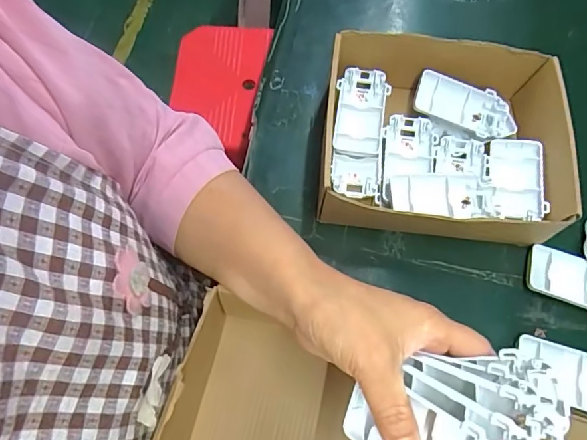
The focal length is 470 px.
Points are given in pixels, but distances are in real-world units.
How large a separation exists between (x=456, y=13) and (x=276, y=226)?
0.410m

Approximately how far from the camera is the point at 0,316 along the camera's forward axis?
216 mm

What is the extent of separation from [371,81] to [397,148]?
0.247 ft

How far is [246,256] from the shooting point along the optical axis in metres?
0.322

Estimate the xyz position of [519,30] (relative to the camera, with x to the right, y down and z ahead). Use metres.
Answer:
(0.276, -0.231, 0.564)

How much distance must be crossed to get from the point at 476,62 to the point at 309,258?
292 mm

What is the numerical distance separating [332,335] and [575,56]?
1.583ft

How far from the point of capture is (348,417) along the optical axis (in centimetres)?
29.1

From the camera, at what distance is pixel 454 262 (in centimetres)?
42.9

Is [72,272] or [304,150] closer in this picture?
[72,272]

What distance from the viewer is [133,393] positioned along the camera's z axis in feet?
0.922

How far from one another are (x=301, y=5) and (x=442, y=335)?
43.2 cm

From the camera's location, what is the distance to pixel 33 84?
0.760ft

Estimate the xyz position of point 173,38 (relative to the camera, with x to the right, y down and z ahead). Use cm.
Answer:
(-44.4, -67.2, 172.2)

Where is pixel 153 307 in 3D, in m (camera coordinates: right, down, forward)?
(-0.087, 0.054, 0.298)

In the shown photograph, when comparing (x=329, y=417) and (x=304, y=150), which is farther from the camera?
(x=304, y=150)

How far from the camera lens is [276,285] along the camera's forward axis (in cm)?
30.4

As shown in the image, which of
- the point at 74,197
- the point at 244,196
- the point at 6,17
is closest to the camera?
the point at 6,17

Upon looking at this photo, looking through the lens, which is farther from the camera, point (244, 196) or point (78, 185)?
point (244, 196)

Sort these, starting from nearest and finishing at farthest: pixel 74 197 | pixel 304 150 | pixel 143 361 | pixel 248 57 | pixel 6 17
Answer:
1. pixel 6 17
2. pixel 74 197
3. pixel 143 361
4. pixel 304 150
5. pixel 248 57

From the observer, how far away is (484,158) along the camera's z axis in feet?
1.458

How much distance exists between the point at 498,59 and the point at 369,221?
0.215 meters

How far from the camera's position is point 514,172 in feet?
1.421
